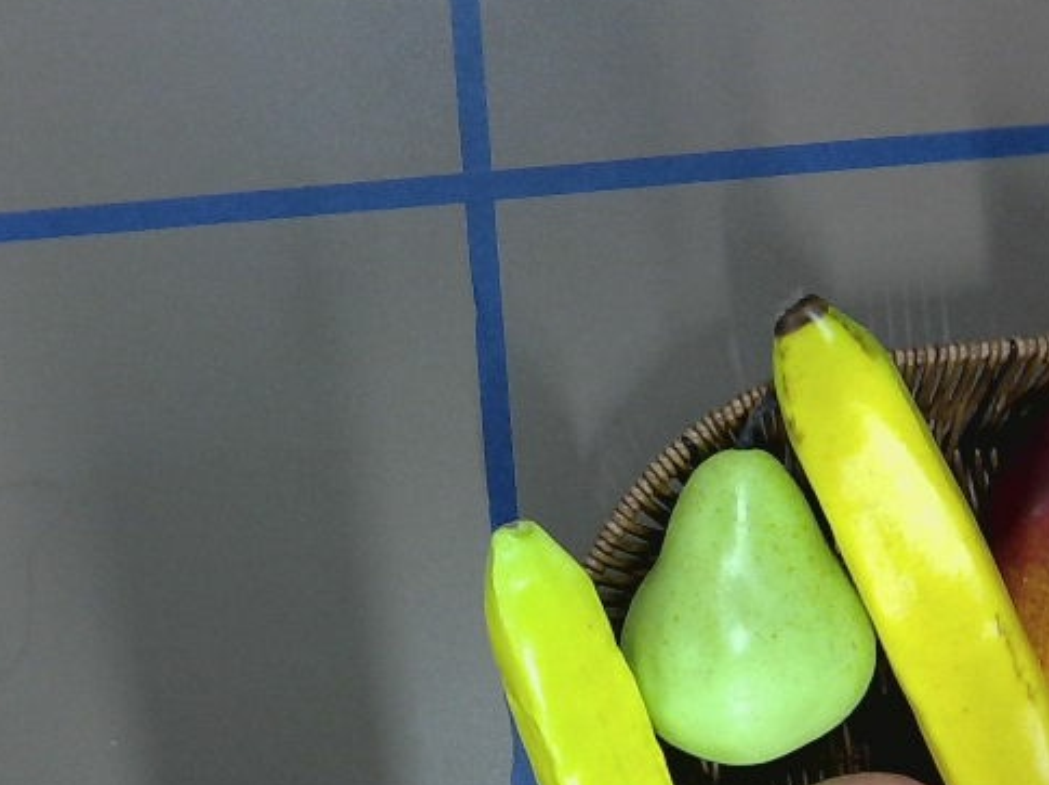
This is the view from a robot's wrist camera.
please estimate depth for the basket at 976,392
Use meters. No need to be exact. 0.32 m
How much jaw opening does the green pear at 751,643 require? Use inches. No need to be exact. 3 in
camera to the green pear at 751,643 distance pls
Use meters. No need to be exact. 0.28 m
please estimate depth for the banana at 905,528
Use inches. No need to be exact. 11 in
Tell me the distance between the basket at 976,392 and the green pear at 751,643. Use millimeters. 117 mm
